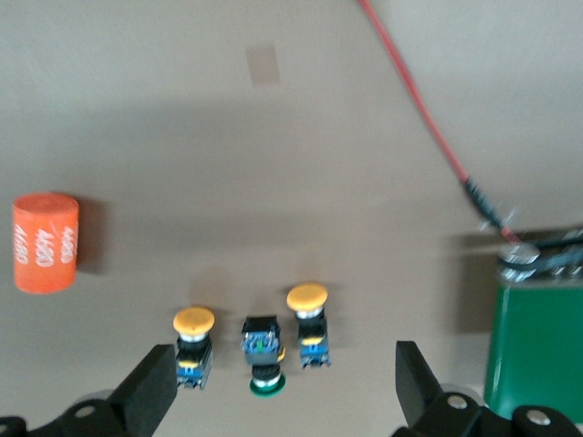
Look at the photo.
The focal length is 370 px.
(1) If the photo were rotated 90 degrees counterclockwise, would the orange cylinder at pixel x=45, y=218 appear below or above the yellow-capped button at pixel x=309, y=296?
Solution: below
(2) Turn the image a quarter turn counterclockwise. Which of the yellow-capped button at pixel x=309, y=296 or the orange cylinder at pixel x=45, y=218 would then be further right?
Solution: the yellow-capped button
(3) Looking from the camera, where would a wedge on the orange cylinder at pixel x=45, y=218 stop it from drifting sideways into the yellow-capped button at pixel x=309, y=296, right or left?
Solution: right
